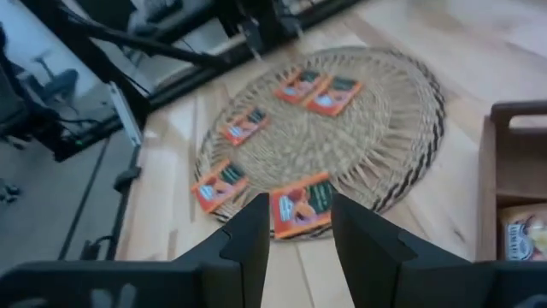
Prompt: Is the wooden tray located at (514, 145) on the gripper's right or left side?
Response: The wooden tray? right.

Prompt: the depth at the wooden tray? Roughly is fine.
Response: The depth is 0.26 meters.

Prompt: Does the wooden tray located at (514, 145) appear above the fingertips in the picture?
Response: Yes.

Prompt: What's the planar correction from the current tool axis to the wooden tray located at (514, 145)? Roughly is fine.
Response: Move the gripper 0.21 meters right and 0.03 meters down.

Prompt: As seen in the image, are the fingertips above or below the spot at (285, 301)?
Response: In the image, the fingertips are above the spot at (285, 301).

